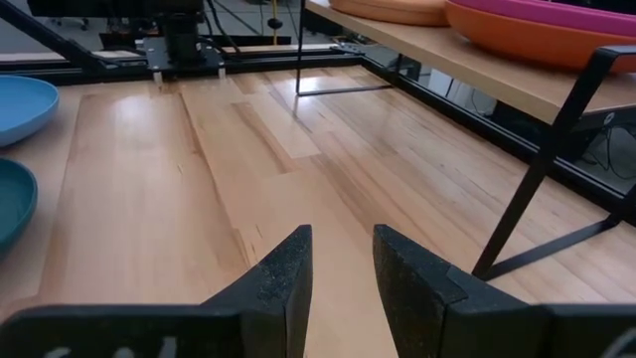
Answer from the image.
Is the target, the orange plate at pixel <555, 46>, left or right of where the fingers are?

right

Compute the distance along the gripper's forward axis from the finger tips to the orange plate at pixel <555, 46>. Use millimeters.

143

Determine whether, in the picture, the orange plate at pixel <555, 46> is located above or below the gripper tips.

above

